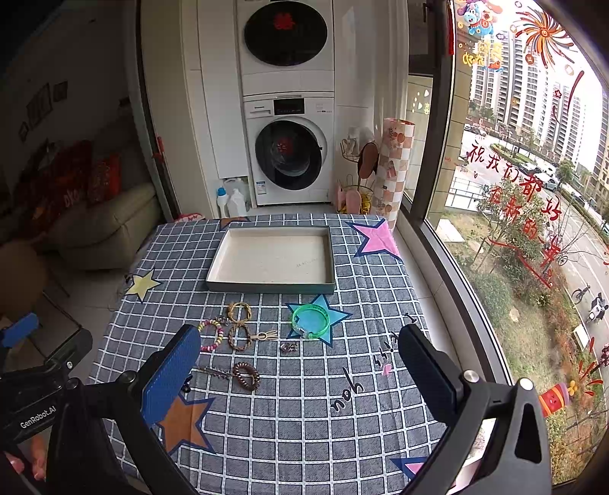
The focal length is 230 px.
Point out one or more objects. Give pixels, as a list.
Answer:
- green bangle (310, 321)

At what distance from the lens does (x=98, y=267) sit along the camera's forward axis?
3.883 feet

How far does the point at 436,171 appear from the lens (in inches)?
43.30

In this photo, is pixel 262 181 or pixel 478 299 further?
pixel 262 181

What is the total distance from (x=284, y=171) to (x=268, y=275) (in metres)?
1.18

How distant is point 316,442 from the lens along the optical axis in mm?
290

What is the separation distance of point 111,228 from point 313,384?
52.00 inches

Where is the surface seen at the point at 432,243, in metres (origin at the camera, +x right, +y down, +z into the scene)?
(0.782, -0.097, 1.198)

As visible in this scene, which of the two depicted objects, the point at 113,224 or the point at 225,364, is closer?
the point at 225,364

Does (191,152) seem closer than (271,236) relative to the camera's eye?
No

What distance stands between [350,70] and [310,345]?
5.184 feet

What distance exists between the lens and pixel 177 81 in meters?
0.87

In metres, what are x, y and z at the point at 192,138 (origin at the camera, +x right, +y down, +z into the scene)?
(-0.609, -0.701, 1.118)

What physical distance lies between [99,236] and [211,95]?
1.15m

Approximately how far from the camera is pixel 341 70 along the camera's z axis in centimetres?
111.6

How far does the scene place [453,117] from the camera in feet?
2.77

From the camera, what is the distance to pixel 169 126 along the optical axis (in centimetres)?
103.9

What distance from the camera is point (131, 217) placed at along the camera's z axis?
1.13 meters
